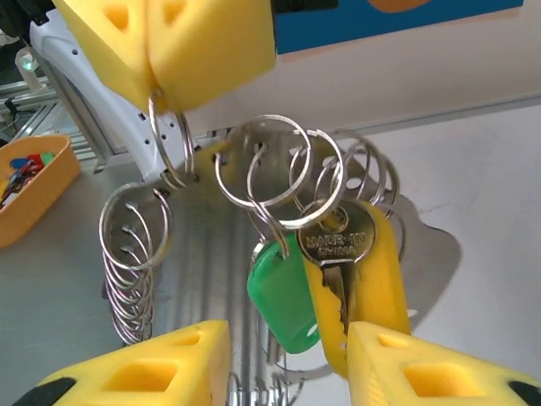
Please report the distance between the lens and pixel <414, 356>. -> Looks like 7.2 centimetres.
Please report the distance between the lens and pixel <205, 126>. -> Looks like 75.8 centimetres.
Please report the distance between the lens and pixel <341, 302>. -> Looks like 10.0 centimetres.
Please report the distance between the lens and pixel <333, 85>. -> Looks like 70.8 centimetres.
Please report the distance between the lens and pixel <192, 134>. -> Looks like 76.8 centimetres.
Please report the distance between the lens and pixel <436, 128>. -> Looks like 63.2 centimetres.
